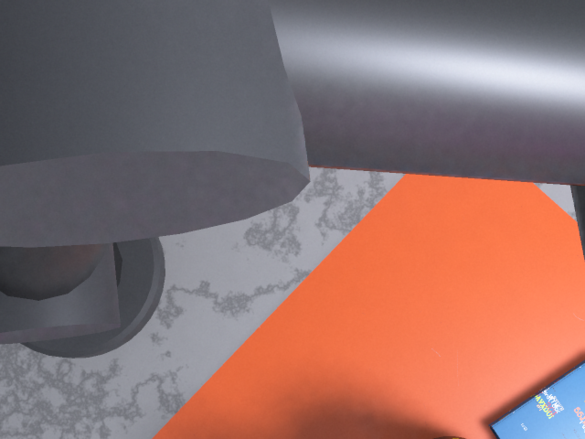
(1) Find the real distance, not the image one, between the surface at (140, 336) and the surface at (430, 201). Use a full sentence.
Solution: A straight line from the surface at (140, 336) to the surface at (430, 201) would be 0.255 m long.
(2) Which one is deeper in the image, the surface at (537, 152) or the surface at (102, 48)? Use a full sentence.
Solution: Of the surface at (102, 48) and the surface at (537, 152), the more distant from the viewpoint is the surface at (537, 152).
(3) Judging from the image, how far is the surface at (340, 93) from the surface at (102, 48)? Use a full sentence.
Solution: The actual distance between the surface at (340, 93) and the surface at (102, 48) is close to 0.069 m.
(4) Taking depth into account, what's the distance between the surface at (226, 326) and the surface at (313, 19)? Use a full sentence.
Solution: Taking depth into account, the surface at (226, 326) and the surface at (313, 19) are 0.499 m apart.
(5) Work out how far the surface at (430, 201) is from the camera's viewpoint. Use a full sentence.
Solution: The surface at (430, 201) lies at roughly 0.707 m from the camera.
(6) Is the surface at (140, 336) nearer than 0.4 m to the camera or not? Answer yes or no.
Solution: No
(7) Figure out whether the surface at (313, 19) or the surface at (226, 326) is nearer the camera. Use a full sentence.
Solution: In this photo, of the surface at (226, 326) and the surface at (313, 19), the one closer to the camera is the surface at (313, 19).
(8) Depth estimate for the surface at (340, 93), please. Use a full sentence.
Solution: The picture puts the surface at (340, 93) at a depth of 0.223 m.
